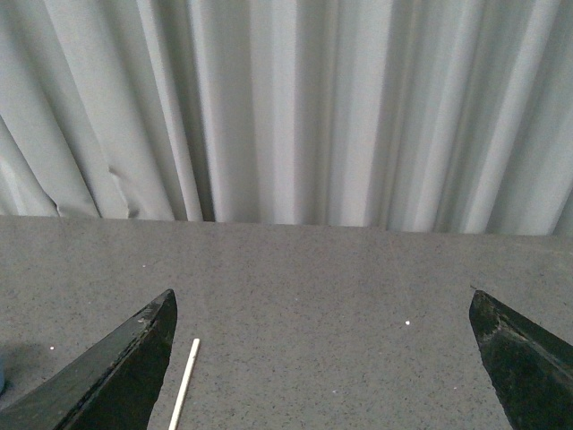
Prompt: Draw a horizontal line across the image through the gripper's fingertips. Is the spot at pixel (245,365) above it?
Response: No

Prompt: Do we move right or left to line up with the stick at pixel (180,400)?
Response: Left

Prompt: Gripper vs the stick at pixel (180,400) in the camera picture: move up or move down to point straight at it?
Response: Down

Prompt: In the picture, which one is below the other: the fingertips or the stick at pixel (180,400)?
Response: The stick at pixel (180,400)

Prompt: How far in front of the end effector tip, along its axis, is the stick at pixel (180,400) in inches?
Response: 5.9 inches

